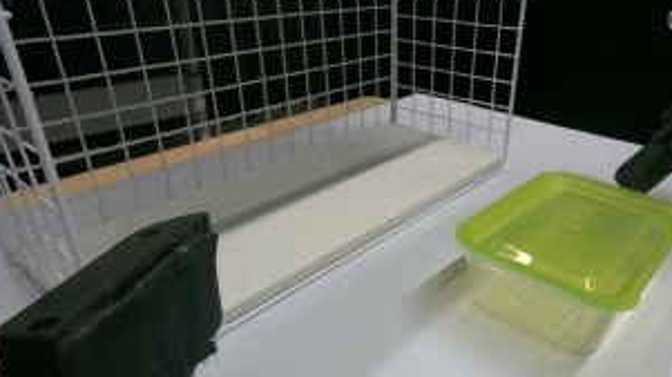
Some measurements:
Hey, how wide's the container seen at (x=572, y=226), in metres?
0.114
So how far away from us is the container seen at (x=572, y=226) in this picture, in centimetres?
35.8
